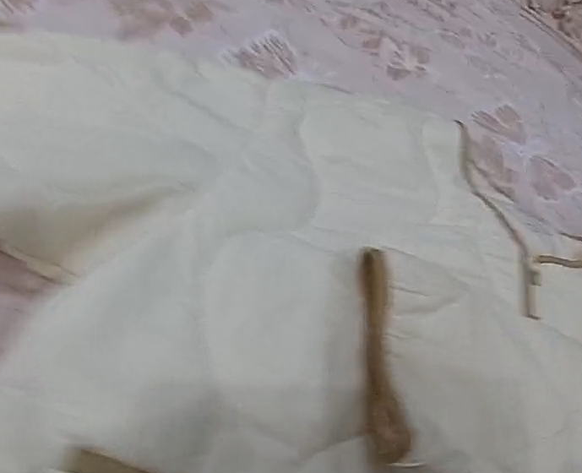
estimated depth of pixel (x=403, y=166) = 34.4 cm.
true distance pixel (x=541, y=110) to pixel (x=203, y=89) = 51.2 cm.
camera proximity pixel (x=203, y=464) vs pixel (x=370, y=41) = Pixel (x=203, y=464).
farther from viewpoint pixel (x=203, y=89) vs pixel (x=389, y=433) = Pixel (x=203, y=89).
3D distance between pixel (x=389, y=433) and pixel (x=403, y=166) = 19.9 cm.
